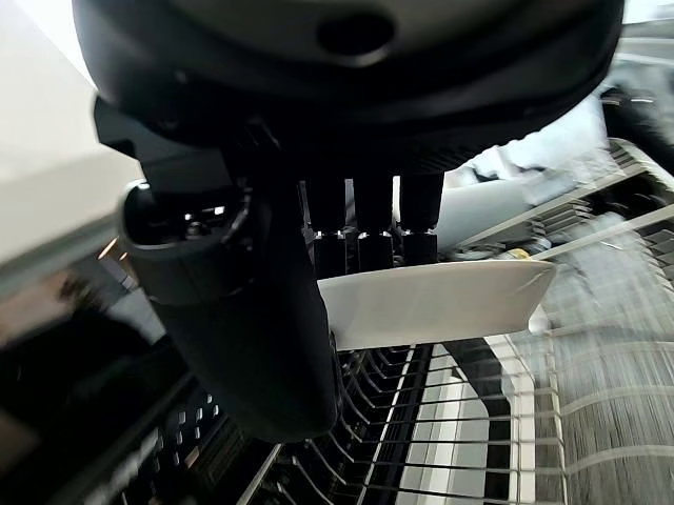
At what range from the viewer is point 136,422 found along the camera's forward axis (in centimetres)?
20.0

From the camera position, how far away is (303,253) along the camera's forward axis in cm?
7.6

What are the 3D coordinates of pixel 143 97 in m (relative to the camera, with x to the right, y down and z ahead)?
(-0.028, -0.024, 0.046)

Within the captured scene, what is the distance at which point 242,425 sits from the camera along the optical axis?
89 mm

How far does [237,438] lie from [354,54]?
0.272 meters

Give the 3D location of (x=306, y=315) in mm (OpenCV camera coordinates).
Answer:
(-7, 13, 79)

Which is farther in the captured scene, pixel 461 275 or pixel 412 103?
pixel 461 275

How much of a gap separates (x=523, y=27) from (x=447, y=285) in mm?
91

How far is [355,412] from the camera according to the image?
36.6 cm

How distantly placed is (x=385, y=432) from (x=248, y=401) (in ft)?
1.084

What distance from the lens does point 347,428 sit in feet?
1.144

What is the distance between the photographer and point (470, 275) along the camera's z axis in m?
0.119

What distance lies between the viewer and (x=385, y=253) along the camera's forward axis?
5.41 inches

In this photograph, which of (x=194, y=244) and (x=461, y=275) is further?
(x=461, y=275)

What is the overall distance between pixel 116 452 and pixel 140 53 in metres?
0.230

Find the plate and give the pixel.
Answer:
(442,301)

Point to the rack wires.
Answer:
(420, 442)

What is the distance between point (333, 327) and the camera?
12.6cm

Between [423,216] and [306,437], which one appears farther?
[423,216]
